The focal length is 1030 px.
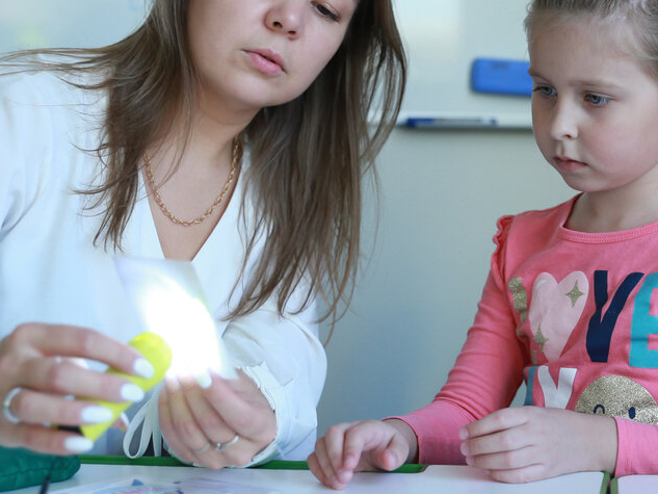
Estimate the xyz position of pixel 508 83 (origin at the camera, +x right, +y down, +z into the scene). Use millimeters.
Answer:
(335, -305, 1884)

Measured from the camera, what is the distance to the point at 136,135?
119 cm

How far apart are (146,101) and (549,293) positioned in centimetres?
51

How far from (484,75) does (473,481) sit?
1.18 metres

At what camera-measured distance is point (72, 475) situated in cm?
86

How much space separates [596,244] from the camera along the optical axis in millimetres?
1132

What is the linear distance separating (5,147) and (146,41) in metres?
0.24

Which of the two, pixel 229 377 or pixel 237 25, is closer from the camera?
pixel 229 377

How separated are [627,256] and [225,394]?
502 millimetres

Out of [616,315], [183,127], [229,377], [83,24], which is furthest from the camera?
[83,24]

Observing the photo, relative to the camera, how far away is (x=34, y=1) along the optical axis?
5.80ft

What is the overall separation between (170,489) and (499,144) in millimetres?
1268

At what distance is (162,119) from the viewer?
1230mm

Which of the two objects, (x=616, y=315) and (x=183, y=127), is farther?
(x=183, y=127)

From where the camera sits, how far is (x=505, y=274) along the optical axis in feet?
4.00

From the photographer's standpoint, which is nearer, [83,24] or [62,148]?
[62,148]

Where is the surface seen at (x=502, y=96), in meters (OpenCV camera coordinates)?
(0.33, -0.28, 1.90)

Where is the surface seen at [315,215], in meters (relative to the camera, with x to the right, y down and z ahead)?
(-0.02, -0.04, 1.29)

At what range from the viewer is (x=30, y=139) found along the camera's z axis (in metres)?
1.10

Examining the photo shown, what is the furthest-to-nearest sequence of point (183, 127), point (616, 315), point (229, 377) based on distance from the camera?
1. point (183, 127)
2. point (616, 315)
3. point (229, 377)

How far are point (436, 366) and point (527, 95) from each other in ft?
1.77

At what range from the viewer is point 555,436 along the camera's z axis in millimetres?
854

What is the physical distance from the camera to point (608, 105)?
1.05 metres
